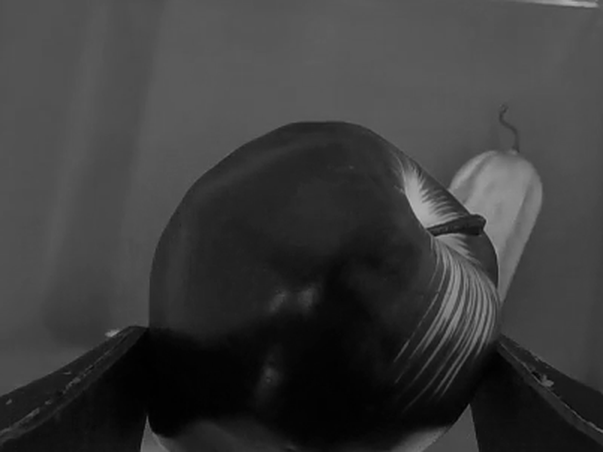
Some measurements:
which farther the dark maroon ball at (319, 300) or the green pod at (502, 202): the green pod
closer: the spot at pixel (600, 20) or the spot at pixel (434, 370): the spot at pixel (434, 370)
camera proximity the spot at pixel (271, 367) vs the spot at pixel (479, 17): the spot at pixel (271, 367)
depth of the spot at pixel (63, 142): 35.0 cm
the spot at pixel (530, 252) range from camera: 31.1 cm
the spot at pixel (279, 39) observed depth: 36.0 cm
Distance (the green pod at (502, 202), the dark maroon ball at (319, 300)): 20.4 cm
